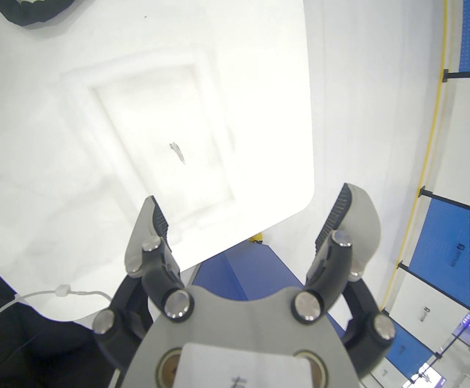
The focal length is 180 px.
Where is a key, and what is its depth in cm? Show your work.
Position in the image: (178, 151)
Edge pixels: (171, 143), (185, 160)
Apparent size = sqrt((185 - 171)**2 + (160 - 143)**2) = 22 px
Real size ~ 3.4 cm
Depth = focal length * real size / apparent size = 180 * 3.4 / 22 = 27.8 cm
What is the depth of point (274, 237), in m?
1.501
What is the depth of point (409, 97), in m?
1.675
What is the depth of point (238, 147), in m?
0.328
